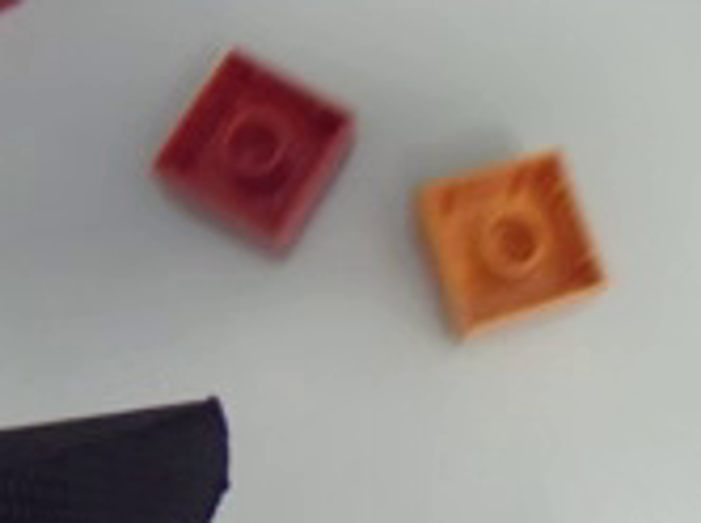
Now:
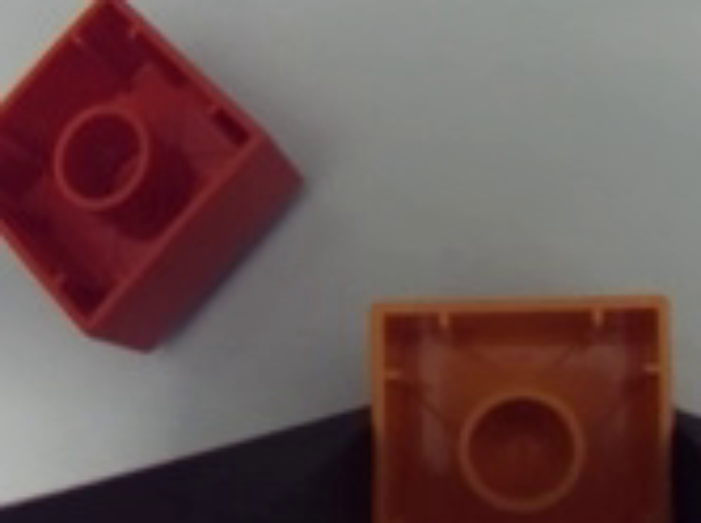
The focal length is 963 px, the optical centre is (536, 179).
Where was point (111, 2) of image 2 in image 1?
[238, 52]
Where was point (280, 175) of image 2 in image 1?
[354, 138]
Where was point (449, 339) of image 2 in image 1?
[481, 194]
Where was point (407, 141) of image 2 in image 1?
[406, 115]
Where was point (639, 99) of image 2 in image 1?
[529, 73]
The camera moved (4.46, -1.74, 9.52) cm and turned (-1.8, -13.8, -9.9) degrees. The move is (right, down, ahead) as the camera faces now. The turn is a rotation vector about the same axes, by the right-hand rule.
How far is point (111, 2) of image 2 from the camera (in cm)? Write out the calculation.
In image 1: (238, 52)
Lens distortion: too large to triangulate
Depth ≈ 11.0 cm
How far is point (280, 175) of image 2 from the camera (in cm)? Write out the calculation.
In image 1: (354, 138)
Lens distortion: small
Without the rotation = (354, 138) rotated by (1.8, 13.8, 9.9) degrees = (599, 98)
Parallax in x = 599 − 280 = 319 px
Pixels from centre = 599 − 536 = 63 px
Depth = (focal length × move right − pixels from centre × move ahead) / parallax = (963 × 4.46 − 63 × 9.52) / 319 = (4294.98 − 599.76) / 319 = 3695.22 / 319 = 11.6 cm
